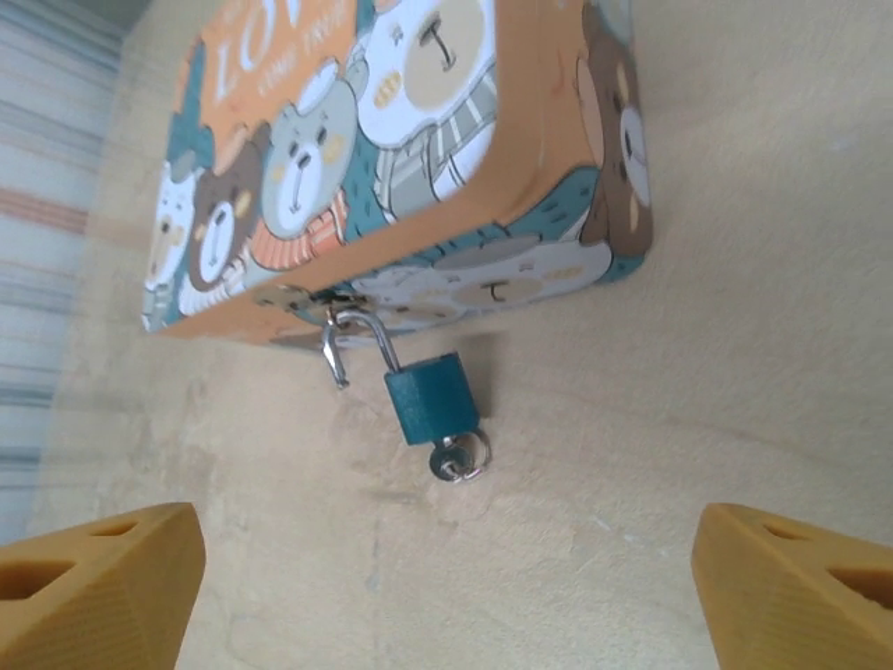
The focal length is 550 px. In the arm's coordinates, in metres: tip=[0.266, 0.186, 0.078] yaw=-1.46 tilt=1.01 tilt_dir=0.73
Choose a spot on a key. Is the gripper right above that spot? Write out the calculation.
Key: pixel (461, 455)
Where the gripper would land: (628, 519)
Error right in the picture ≈ -0.053 m
Error up in the picture ≈ 0.019 m
Picture right, in the arm's axes = (cos(yaw), sin(yaw)) = (cos(-1.46), sin(-1.46)) = (0.111, -0.994)
Picture up, in the arm's axes = (-sin(yaw), cos(yaw)) = (0.994, 0.111)
Move = error right × picture right + error up × picture up = -0.053 × (0.111, -0.994) + 0.019 × (0.994, 0.111) = (0.013, 0.055) m
New position = tip + move = (0.266, 0.186) + (0.013, 0.055) = (0.279, 0.241) m
Length of the move = √(0.013² + 0.055²) = 0.057 m
Lined up (within 0.02 m)? 0.057 ≥ 0.02, so no
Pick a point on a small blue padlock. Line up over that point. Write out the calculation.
Small blue padlock: pixel (430, 398)
Where the gripper would land: (628, 519)
Error right in the picture ≈ -0.050 m
Error up in the picture ≈ 0.035 m
Picture right, in the arm's axes = (cos(yaw), sin(yaw)) = (cos(-1.46), sin(-1.46)) = (0.111, -0.994)
Picture up, in the arm's axes = (-sin(yaw), cos(yaw)) = (0.994, 0.111)
Move = error right × picture right + error up × picture up = -0.050 × (0.111, -0.994) + 0.035 × (0.994, 0.111) = (0.029, 0.054) m
New position = tip + move = (0.266, 0.186) + (0.029, 0.054) = (0.295, 0.240) m
Length of the move = √(0.029² + 0.054²) = 0.061 m
Lined up before the move (within 0.02 m)? 0.061 ≥ 0.02, so no
